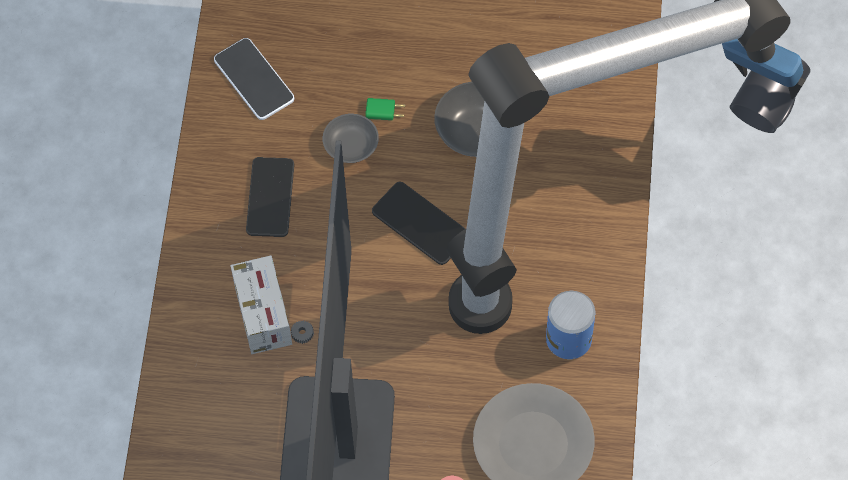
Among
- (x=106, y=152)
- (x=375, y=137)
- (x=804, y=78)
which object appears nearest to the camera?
(x=804, y=78)

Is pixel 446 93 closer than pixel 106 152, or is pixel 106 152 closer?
pixel 446 93

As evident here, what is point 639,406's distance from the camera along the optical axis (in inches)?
179.55

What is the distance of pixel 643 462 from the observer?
450.8cm

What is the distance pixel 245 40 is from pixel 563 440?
0.906 m

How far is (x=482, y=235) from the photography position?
11.346ft

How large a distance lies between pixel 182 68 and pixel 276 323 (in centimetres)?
139.3

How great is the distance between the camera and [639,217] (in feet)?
12.496

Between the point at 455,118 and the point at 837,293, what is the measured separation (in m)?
1.147

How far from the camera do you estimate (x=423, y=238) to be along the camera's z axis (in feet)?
12.427

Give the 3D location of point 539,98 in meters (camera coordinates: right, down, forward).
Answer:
(0.157, -0.192, 3.122)

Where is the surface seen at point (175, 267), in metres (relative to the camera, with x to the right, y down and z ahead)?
(-0.408, 0.045, 3.779)

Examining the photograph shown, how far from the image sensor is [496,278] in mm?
3565

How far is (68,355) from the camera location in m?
4.626

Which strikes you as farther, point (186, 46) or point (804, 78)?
point (186, 46)

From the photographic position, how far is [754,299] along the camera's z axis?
4.661m

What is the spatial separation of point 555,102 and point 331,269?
761 mm
